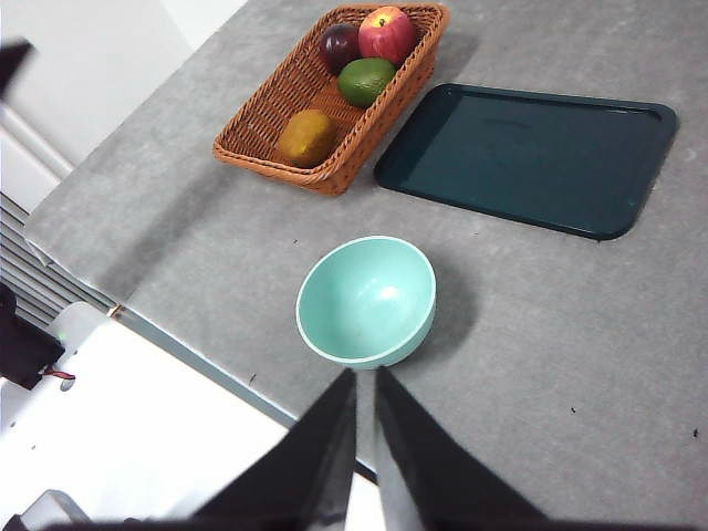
Question: Straight-line distance, the point at (602, 375) to the point at (533, 225)? Measure in mm.
Answer: 149 millimeters

Question: Measure the straight-line distance from the point at (9, 309) to the point at (425, 253). Measure in mm.
Answer: 425 millimeters

Question: Along the viewing direction, how far away is the point at (602, 375)? Measure in mm.
Answer: 363 millimeters

